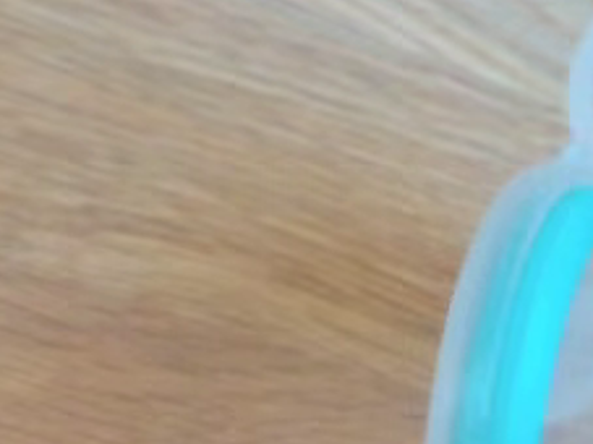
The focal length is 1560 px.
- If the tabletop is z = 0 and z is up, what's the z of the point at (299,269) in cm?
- 0.0 centimeters.
